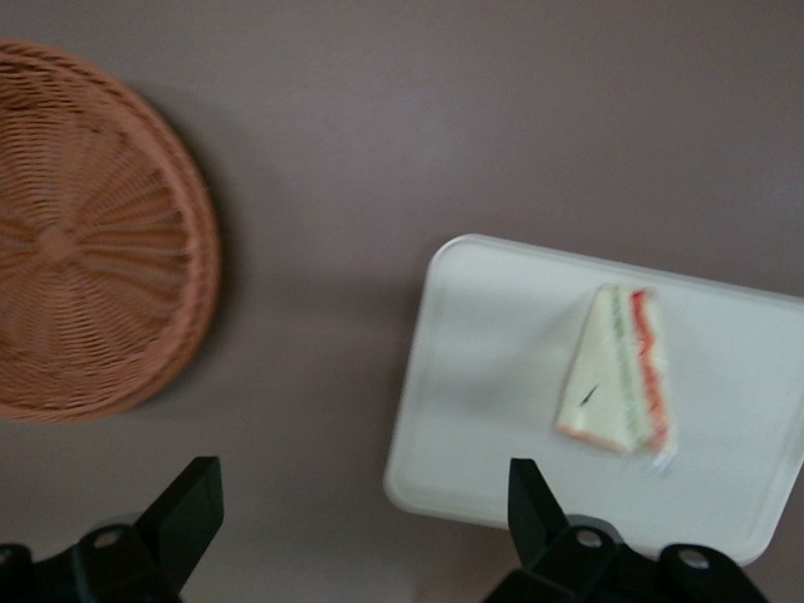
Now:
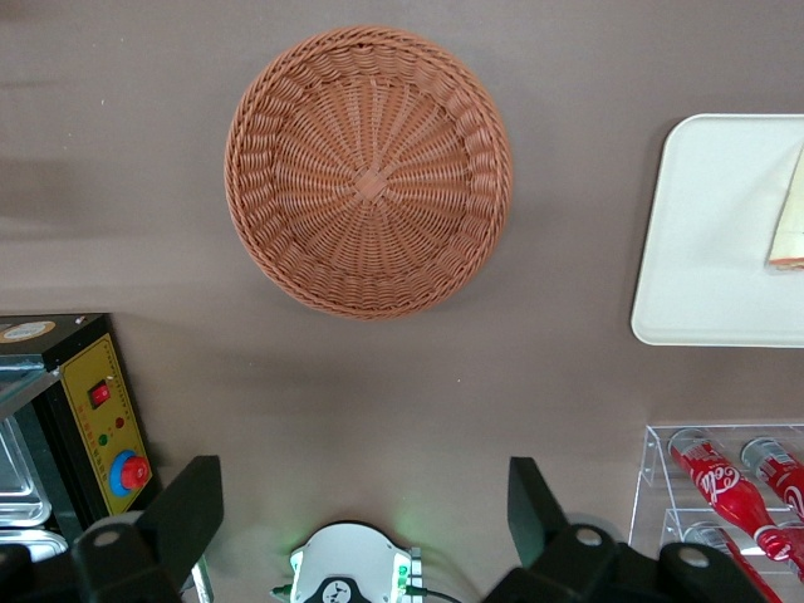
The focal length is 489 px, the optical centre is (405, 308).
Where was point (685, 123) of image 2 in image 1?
[457, 242]
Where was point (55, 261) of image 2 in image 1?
out of view
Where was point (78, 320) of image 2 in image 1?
out of view
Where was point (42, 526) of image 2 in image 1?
out of view
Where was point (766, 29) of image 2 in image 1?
[549, 155]
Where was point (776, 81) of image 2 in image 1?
[562, 215]
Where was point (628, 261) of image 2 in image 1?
[389, 398]
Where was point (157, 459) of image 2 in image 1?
out of view
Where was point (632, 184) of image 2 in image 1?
[395, 303]
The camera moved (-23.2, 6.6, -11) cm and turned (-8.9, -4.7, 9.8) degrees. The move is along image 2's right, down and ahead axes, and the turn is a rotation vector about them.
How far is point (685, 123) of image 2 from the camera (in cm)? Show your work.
In image 1: (457, 242)
Lens distortion: small
Corrected for the turn = (457, 242) rotated by (8.9, 4.7, -9.8) degrees = (481, 149)
Shift in x = 481 - 685 = -204 px
Pixels from centre = 481 - 405 = 76 px
Depth = (focal length * move right - pixels from centre * move ahead) / shift = (489 * (-23.2) - 76 * (-11)) / (-204) = (-11344.8 - (-836)) / (-204) = -10508.8 / (-204) = 51.5 cm
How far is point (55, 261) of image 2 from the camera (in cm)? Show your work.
In image 1: out of view, so can't triangulate
Depth: about 59.8 cm
